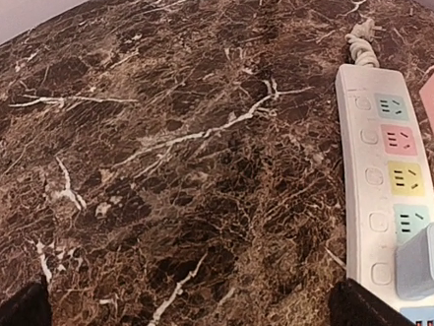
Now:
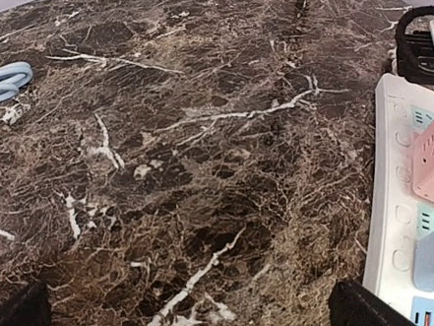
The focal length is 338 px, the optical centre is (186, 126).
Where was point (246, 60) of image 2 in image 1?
[200, 75]
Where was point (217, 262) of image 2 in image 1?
[181, 291]
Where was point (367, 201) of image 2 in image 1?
[337, 206]
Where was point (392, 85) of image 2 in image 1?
[351, 76]
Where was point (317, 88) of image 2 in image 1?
[276, 91]
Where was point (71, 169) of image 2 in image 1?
[38, 216]
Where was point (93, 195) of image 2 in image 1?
[60, 239]
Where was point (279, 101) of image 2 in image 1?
[237, 114]
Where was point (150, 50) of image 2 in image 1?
[104, 82]
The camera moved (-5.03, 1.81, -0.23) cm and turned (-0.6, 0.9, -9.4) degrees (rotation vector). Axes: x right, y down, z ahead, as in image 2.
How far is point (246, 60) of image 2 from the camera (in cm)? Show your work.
In image 1: (200, 75)
Lens distortion: small
Corrected for the turn = (200, 75) rotated by (0.6, -0.9, 9.4) degrees = (203, 74)
Shift in x = 203 - 246 = -43 px
Pixels from centre = 203 - 186 = 17 px
Depth = (focal length * move right - pixels from centre * move ahead) / shift = (338 * (-5.03) - 17 * (-0.23)) / (-43) = (-1700.14 - (-3.91)) / (-43) = -1696.23 / (-43) = 39.4 cm
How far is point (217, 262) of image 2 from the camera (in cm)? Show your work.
In image 1: (181, 291)
Lens distortion: too large to triangulate
Depth: about 23.7 cm
